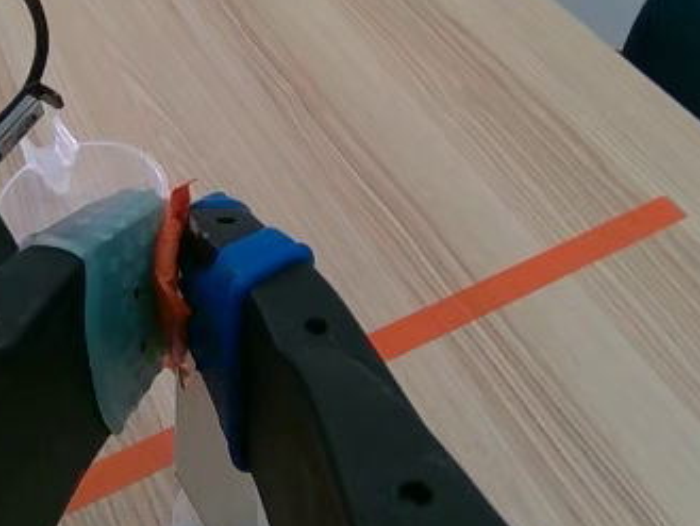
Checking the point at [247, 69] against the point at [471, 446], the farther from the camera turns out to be the point at [247, 69].
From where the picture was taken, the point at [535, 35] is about 24.3 in away.
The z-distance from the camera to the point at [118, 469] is 16.8 in.
